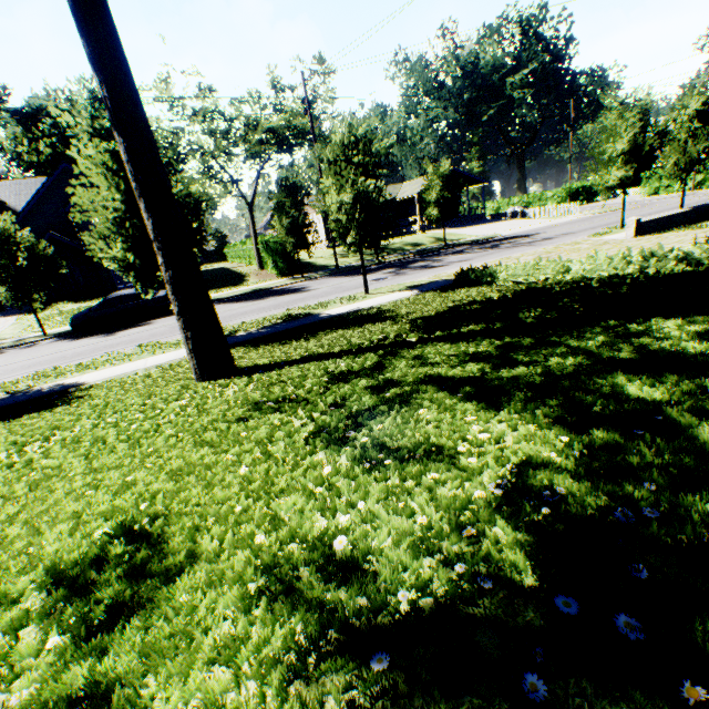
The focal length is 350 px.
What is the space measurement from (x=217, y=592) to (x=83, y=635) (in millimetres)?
690

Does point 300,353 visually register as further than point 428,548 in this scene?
Yes

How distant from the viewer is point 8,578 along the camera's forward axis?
238cm

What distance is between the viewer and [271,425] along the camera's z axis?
12.9 ft

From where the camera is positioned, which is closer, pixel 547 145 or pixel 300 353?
pixel 300 353

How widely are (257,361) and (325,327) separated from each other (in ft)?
10.8

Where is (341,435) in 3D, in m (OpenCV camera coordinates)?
(-0.12, 0.74, 3.20)

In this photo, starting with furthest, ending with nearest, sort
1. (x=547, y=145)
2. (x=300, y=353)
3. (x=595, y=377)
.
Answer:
1. (x=547, y=145)
2. (x=300, y=353)
3. (x=595, y=377)

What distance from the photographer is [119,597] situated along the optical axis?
1986mm

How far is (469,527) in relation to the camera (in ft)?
6.20

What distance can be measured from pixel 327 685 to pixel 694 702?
1244 mm

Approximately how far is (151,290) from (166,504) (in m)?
11.4

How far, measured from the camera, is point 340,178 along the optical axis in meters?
12.1

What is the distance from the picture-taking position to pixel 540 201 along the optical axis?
58406 mm

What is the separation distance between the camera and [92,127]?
32.9 ft

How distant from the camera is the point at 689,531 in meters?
1.63

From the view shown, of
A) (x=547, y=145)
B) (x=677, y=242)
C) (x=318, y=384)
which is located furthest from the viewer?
(x=547, y=145)

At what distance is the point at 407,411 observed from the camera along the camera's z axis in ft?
11.3

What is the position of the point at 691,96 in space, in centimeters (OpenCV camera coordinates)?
(2024, -1545, 2127)

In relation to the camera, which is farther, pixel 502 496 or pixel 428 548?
pixel 502 496

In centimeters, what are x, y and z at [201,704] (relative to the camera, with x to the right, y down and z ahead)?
(-60, 136, 138)

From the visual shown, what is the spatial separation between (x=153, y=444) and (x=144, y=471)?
0.78m

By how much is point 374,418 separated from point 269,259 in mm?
27072
